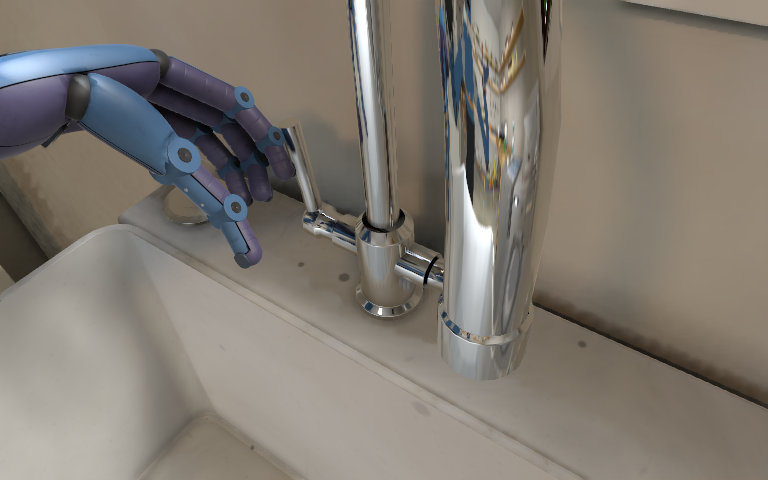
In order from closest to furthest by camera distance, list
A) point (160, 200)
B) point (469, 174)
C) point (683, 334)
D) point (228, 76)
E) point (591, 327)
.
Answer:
point (469, 174)
point (683, 334)
point (591, 327)
point (228, 76)
point (160, 200)

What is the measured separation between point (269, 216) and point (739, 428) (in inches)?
15.58

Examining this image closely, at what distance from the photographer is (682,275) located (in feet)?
1.145

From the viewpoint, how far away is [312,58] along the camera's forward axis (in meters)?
0.420

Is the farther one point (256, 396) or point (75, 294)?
point (256, 396)

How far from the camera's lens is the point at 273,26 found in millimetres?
423

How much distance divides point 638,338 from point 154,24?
19.72 inches

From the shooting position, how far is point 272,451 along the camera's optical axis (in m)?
0.657

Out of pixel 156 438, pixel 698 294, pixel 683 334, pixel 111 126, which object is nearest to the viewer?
pixel 111 126

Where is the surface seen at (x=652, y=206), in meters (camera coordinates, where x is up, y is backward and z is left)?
(0.020, -0.331, -0.163)

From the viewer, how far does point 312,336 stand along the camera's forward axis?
412 mm

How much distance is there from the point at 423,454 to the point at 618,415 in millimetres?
147

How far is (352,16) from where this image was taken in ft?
0.887

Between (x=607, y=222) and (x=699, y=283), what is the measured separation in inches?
2.64

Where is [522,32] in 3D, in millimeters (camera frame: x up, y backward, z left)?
(35, -93, -23)

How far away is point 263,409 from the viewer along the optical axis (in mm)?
583

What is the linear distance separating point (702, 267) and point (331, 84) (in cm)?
28.9

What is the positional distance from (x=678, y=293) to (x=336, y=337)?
238 millimetres

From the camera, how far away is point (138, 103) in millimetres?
274

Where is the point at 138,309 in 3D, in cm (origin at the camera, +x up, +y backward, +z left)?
(-7.3, -57.4, 25.8)

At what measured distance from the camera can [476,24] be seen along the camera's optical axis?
93 millimetres

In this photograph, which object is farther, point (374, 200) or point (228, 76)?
point (228, 76)

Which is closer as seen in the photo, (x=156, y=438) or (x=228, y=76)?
(x=228, y=76)
